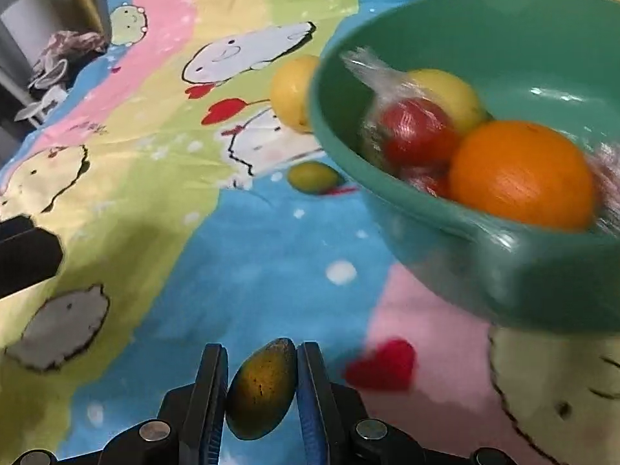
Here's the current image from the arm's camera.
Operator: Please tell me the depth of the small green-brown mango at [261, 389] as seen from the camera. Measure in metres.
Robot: 0.11
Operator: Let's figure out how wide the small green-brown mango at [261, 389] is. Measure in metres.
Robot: 0.02
